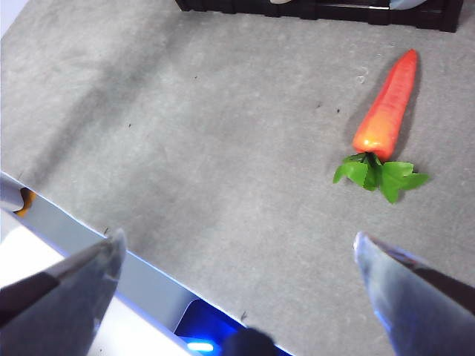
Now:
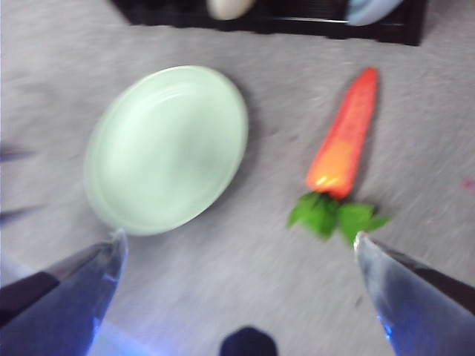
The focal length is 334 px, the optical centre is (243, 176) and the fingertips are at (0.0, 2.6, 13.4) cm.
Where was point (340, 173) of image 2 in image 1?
[383, 139]
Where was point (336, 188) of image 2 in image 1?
[380, 151]
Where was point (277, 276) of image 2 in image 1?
[321, 227]
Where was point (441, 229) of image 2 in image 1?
out of view
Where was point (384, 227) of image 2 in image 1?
[422, 187]
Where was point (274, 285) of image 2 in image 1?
[317, 235]
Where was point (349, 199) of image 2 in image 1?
[391, 161]
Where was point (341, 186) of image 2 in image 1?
[384, 149]
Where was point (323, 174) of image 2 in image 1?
[368, 138]
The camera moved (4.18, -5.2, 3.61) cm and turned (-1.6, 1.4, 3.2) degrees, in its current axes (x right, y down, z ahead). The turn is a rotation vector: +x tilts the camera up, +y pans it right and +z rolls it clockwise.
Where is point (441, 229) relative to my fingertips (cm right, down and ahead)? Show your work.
In image 1: out of view, so can't triangulate
Depth by eye ≈ 28.0 cm
Right of the camera = (x - centre x) × depth / focal length = (441 - 243) × 28.0 / 334 = 16.6 cm
Down from the camera = (y - centre y) × depth / focal length = (229 - 176) × 28.0 / 334 = 4.4 cm
From the fingertips = (right, down, depth) - fingertips = (16.6, 4.4, 28.0) - (0.0, 2.6, 13.4) = (16.6, 1.8, 14.6) cm
Between the fingers? no
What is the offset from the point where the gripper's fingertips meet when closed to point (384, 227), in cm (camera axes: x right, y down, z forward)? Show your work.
In image 1: (422, 187)
Lens distortion: small
Without the rotation = (422, 187) rotated by (1.6, -1.4, -3.2) degrees = (412, 168)
Parallax in y = 168 - 227 = -59 px
Pixels from centre = 168 - 176 = -8 px
Depth = (focal length × move down - pixels from centre × move ahead) / parallax = (334 × (-5.2) - (-8) × 3.61) / (-59) = (-1736.8 - (-28.88)) / (-59) = -1707.92 / (-59) = 28.9 cm
Right of the camera = (x - centre x) × depth / focal length = (384 - 243) × 28.9 / 334 = 12.2 cm
Down from the camera = (y - centre y) × depth / focal length = (227 - 176) × 28.9 / 334 = 4.4 cm
From the fingertips = (right, down, depth) - fingertips = (12.2, 4.4, 28.9) - (0.0, 2.6, 13.4) = (12.2, 1.8, 15.5) cm
Between the fingers? no
